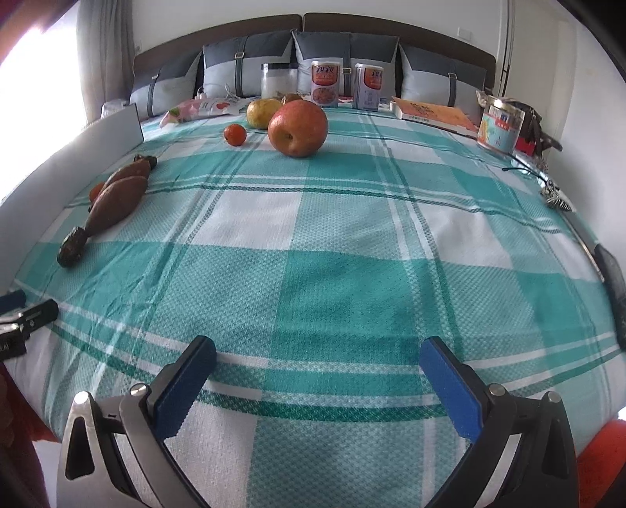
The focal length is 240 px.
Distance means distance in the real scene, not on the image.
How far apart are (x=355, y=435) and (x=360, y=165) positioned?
24.6 centimetres

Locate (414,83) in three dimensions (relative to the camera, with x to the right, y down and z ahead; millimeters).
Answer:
(536, -1013, 941)

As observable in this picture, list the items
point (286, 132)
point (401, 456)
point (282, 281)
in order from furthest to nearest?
point (286, 132), point (282, 281), point (401, 456)

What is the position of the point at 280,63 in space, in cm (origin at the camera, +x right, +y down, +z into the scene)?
(-7.9, -45.1, 38.1)

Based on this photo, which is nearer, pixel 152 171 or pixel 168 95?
pixel 152 171

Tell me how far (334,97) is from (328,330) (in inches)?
20.85

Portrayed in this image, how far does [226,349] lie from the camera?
0.355 feet

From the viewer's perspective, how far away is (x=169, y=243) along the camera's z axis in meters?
0.157

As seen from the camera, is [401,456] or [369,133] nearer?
[401,456]

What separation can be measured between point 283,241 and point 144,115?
168.1 cm

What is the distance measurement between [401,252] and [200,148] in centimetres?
31.4

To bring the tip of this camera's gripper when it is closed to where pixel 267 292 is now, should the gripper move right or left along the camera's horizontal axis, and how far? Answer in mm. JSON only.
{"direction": "left", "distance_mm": 29}

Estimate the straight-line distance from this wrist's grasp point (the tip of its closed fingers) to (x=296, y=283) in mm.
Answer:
32

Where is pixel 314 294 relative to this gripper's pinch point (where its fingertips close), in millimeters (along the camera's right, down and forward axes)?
(-2, -22, 2)

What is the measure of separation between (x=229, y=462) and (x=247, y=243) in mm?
131

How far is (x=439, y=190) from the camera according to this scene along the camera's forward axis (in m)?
0.218

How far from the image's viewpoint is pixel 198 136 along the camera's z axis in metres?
0.342

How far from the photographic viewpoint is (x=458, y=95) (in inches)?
35.59

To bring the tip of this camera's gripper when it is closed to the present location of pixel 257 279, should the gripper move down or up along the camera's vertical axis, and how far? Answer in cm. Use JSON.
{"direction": "up", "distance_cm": 3.0}

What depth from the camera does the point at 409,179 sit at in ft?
0.755

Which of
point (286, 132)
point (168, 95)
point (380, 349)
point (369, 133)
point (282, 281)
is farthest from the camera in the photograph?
point (168, 95)

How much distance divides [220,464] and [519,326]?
18.6cm

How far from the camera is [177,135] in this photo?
369mm

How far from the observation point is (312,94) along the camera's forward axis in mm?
446

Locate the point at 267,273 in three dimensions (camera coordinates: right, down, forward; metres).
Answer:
(-0.029, 0.003, 0.141)

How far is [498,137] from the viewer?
1.069 feet

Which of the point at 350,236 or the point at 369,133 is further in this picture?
the point at 369,133
